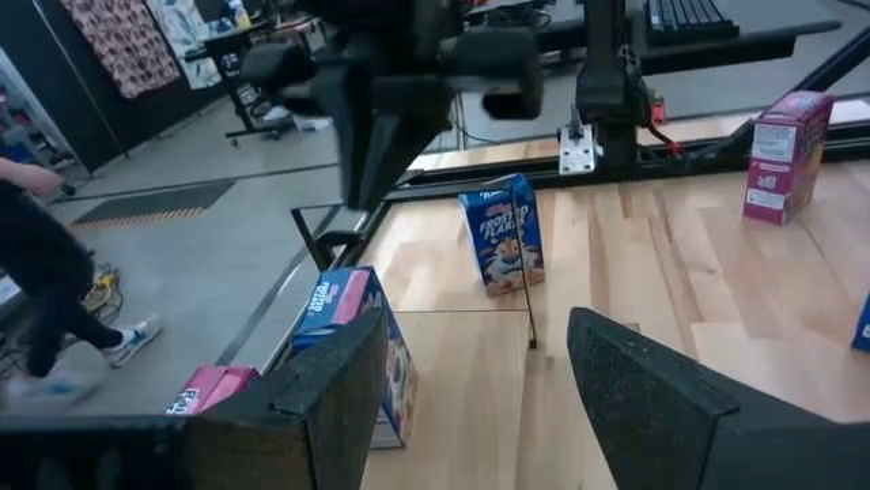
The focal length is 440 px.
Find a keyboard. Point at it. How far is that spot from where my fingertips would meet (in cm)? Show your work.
Where the fingertips would meet: at (479, 326), depth ≈ 11.0 cm
Keyboard: at (684, 21), depth ≈ 91.0 cm
Ahead = object depth − fingertip depth = 91.0 − 11.0 = 80.0 cm
Right of the fingertips ≈ 50.3 cm
Down from the fingertips ≈ -49.5 cm
Distance = √(ahead² + right² + down²) = √(80.0² + 50.3² + (-49.5)²) = 106.7 cm
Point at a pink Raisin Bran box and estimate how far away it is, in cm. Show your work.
Location: (793, 123)
Edges: (770, 222), (798, 92)
Size in pixels = √((798 − 770)² + (222 − 92)²) = 133 px
Real size ≈ 14.0 cm
Distance = focal length × real size / size in pixels = 440 × 14.0 / 133 = 46.3 cm
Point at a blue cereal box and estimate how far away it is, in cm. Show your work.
Location: (509, 249)
Edges: (472, 243), (538, 225)
Size in pixels = √((538 − 472)² + (243 − 225)²) = 68 px
Real size ≈ 7.2 cm
Distance = focal length × real size / size in pixels = 440 × 7.2 / 68 = 46.6 cm
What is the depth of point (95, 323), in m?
2.06
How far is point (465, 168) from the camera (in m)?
0.77
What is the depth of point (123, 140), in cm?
487.2
